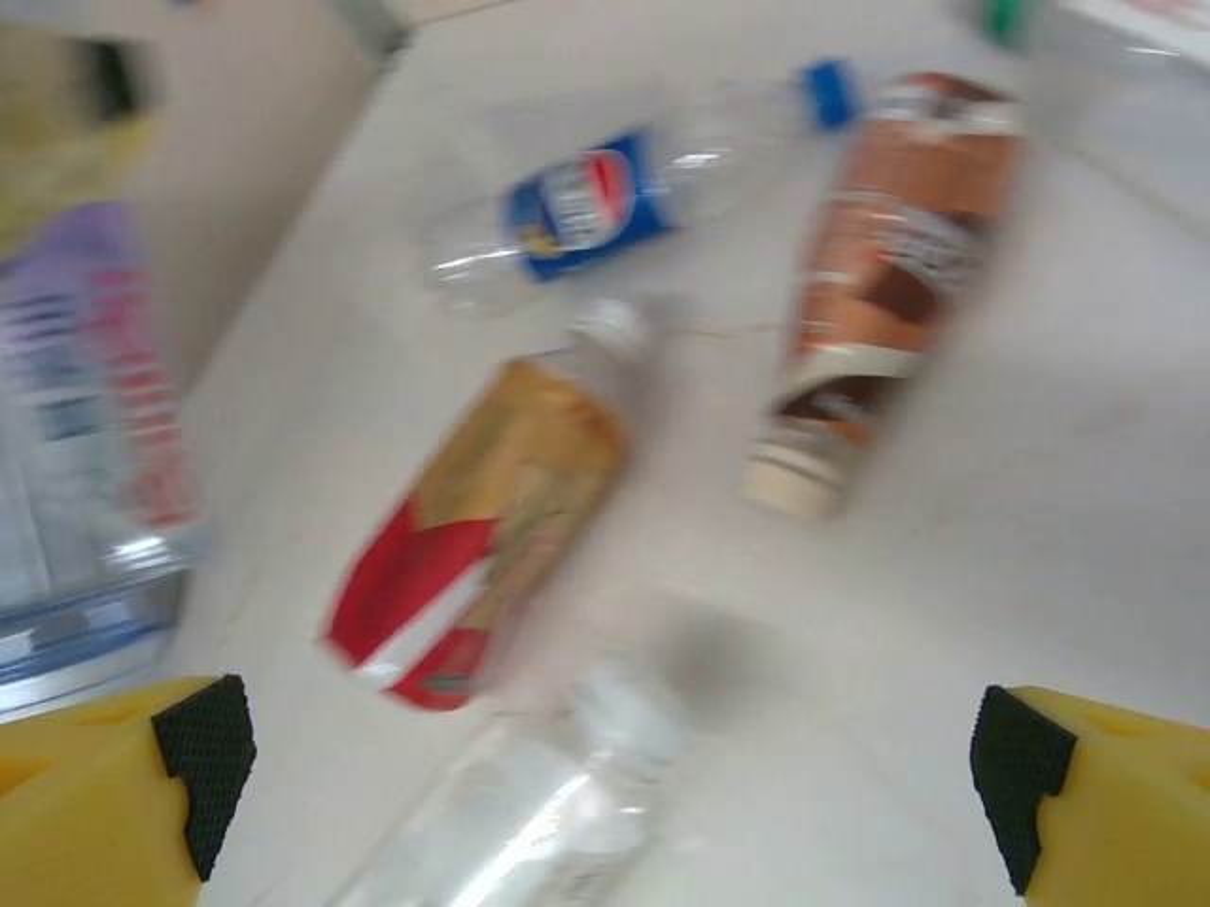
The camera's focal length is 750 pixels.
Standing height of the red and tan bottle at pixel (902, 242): 63 millimeters
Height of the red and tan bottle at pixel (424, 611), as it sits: 68 millimeters
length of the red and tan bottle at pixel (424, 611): 184 millimeters
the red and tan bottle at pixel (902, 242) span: 164 millimeters
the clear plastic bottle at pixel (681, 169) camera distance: 342 millimeters
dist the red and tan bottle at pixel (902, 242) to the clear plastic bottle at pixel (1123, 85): 138 millimeters
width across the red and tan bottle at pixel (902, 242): 53 millimeters
